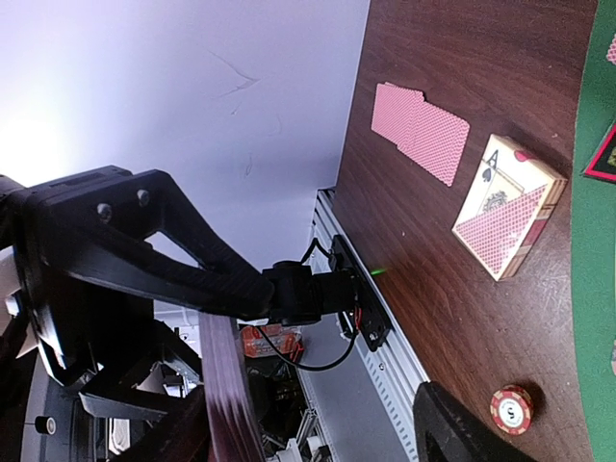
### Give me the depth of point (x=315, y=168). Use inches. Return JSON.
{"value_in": 23.7}

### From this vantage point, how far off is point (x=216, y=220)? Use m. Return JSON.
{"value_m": 0.624}

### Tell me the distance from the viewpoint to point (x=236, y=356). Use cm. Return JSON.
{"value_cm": 8.2}

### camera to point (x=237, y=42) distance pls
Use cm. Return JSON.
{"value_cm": 41.7}

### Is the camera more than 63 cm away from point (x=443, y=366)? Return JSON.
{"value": false}

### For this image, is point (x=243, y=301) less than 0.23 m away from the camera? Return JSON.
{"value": true}

